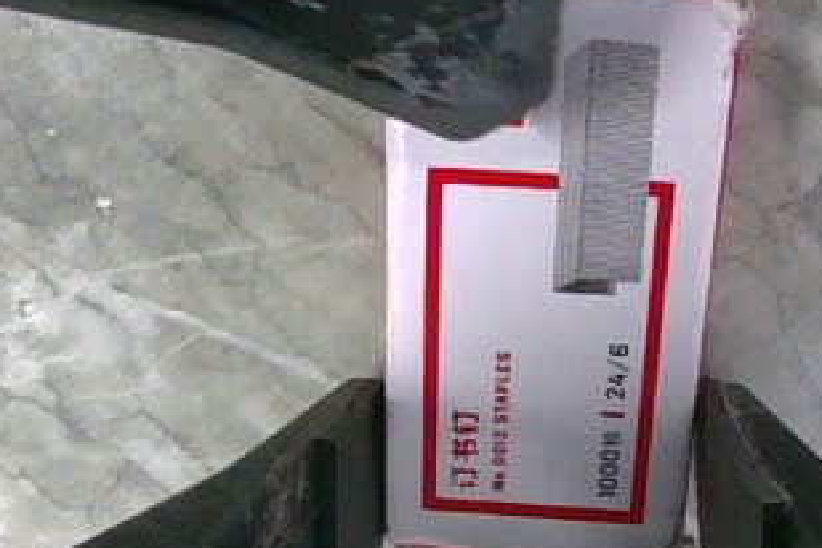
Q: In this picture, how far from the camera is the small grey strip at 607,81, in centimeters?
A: The camera is 12.1 cm from the small grey strip at 607,81.
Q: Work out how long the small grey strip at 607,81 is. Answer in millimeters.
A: I'd put the small grey strip at 607,81 at 28 mm.
